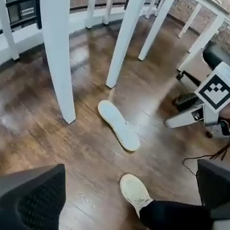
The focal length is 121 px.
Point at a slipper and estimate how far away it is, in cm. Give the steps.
Pixel: (118, 125)
Endpoints: (102, 100), (137, 149)
Apparent size = sqrt((137 - 102)^2 + (149 - 100)^2) = 60 px
True size ≈ 37.9 cm
Distance = focal length * true size / apparent size = 121 * 37.9 / 60 = 76.4 cm
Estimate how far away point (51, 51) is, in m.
0.287
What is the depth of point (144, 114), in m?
0.876
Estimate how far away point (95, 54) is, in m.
1.070
